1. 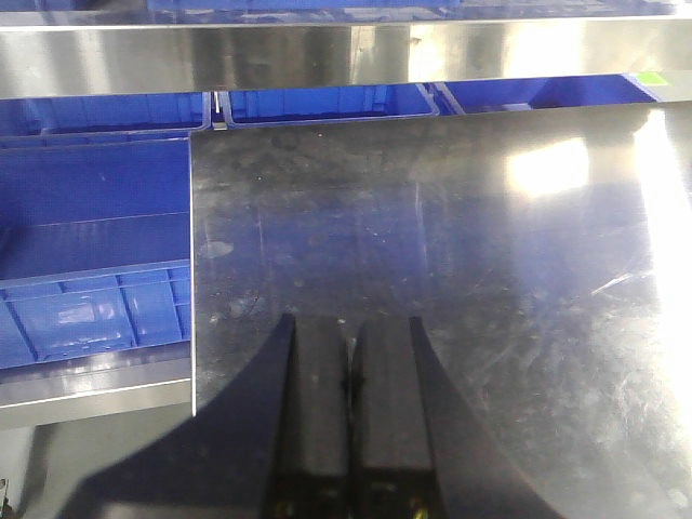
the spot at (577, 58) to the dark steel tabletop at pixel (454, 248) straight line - 9.4 in
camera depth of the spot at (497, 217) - 17.5 in
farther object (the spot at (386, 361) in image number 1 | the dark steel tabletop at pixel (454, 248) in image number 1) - the dark steel tabletop at pixel (454, 248) in image number 1
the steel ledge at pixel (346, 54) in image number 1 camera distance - 17.5 in
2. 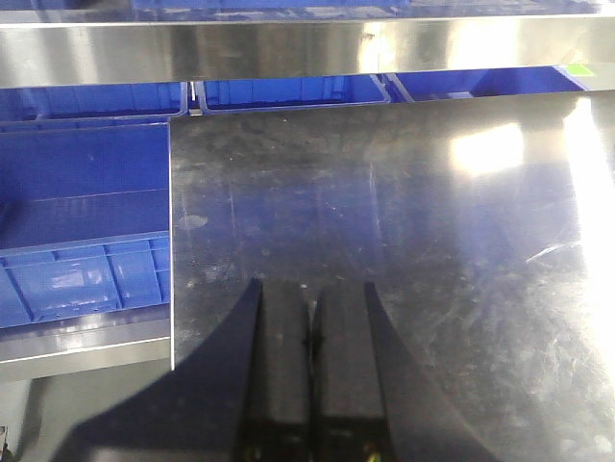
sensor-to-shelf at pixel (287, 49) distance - 17.3 in
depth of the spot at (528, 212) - 17.2 in
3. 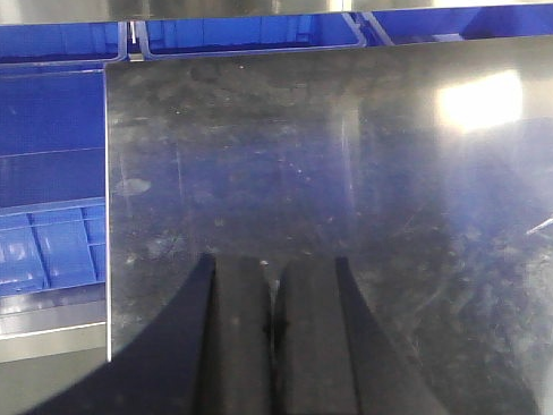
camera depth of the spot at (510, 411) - 12.0 in
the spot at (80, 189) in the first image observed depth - 36.4 in
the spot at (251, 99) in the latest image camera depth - 18.5 in
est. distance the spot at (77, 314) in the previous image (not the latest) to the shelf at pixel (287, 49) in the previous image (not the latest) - 22.7 in
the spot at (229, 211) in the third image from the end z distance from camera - 16.4 in
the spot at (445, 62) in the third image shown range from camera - 21.3 in
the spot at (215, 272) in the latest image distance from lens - 4.5 in
